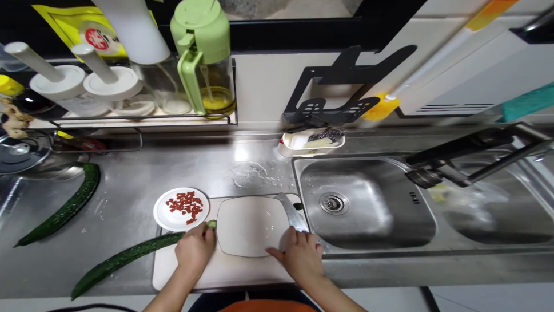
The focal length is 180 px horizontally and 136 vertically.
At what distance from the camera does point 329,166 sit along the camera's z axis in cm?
74.6

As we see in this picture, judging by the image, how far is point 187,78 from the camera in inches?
7.48

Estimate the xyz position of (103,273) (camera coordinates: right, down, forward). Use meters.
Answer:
(-0.393, 0.360, 0.329)

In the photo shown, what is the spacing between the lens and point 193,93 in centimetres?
21.4

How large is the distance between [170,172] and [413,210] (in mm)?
799

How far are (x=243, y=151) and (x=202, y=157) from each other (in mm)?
139

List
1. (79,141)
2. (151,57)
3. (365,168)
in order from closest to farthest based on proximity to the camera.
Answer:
1. (151,57)
2. (79,141)
3. (365,168)

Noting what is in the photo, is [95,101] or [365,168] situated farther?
[365,168]

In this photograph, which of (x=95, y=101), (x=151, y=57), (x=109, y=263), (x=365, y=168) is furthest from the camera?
(x=365, y=168)

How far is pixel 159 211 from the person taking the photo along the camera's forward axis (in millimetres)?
427

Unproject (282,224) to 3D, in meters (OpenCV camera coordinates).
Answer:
(0.011, 0.231, 0.474)

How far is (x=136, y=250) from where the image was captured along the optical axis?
1.167 feet

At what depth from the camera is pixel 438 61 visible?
0.392 m

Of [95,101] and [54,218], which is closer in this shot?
[95,101]

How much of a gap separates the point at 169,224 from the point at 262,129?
44.9 centimetres

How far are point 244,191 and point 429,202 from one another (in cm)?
55.9

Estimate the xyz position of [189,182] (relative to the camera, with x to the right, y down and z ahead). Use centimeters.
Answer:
(-26.3, 10.8, 50.1)

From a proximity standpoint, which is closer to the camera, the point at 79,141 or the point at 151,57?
the point at 151,57

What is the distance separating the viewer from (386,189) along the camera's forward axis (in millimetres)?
770

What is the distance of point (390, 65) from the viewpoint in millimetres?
370

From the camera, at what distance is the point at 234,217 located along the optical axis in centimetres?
44.8

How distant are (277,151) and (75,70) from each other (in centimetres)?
52.3

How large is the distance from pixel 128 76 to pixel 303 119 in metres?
0.356
